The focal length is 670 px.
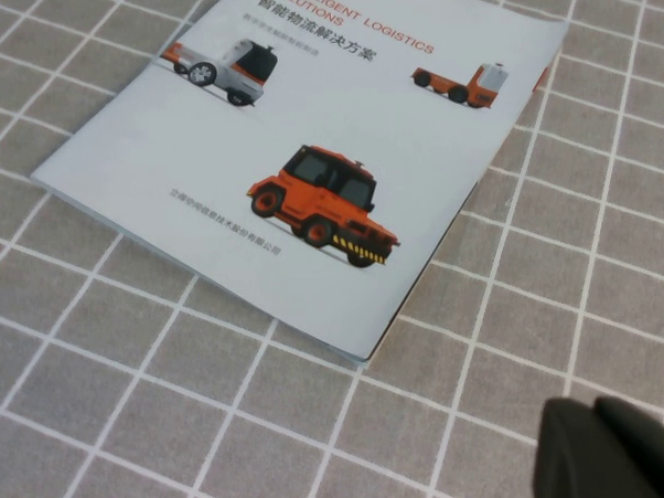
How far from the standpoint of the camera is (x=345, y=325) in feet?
1.11

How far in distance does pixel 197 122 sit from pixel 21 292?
0.14m

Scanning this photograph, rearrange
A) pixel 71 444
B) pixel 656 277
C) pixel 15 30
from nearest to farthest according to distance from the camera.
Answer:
pixel 71 444
pixel 656 277
pixel 15 30

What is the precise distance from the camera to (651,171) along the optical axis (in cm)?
41.4

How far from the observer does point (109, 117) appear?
400 mm

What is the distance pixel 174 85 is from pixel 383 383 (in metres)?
0.23

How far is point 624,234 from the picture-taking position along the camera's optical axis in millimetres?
387

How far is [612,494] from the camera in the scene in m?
0.08

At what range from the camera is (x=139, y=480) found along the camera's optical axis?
0.29 m

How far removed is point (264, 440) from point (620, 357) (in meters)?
0.18

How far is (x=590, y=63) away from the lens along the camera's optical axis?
464mm

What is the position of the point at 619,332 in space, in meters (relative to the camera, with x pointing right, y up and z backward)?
(0.149, -0.044, -0.352)

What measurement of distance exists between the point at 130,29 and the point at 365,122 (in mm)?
169

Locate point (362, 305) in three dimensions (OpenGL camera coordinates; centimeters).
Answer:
(1.6, -2.9, -34.5)

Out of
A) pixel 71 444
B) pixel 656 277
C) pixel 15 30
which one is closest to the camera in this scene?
pixel 71 444

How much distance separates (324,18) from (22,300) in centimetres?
27.1

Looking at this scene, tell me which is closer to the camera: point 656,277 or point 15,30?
point 656,277

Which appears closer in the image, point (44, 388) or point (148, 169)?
point (44, 388)

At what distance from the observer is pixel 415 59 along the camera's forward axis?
0.45 m

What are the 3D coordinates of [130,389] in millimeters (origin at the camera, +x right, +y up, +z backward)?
(-95, -66, -315)

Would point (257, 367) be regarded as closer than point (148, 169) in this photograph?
Yes

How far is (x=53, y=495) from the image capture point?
0.29m

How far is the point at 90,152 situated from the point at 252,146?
3.60 inches
